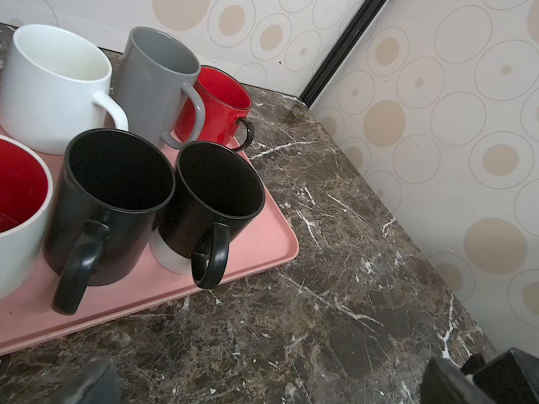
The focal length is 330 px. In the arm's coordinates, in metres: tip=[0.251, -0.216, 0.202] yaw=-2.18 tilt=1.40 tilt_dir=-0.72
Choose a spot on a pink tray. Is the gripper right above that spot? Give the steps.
Pink tray: at (259, 232)
Where the gripper would land: below the picture
Offset right in the picture ≈ 0.108 m
Offset up in the picture ≈ 0.267 m
Picture right, in the arm's axes = (cos(yaw), sin(yaw)) = (cos(-2.18), sin(-2.18)) = (-0.572, -0.820)
Picture up, in the arm's axes = (-sin(yaw), cos(yaw)) = (0.820, -0.572)
Move = offset right × picture right + offset up × picture up = 0.108 × (-0.572, -0.820) + 0.267 × (0.820, -0.572) = (0.157, -0.241) m
Goal = tip + move = (0.251, -0.216) + (0.157, -0.241) = (0.408, -0.457) m
Distance to move = √(0.157² + (-0.241)²) = 0.288 m
Lined up (within 0.02 m)? 0.288 ≥ 0.02, so no
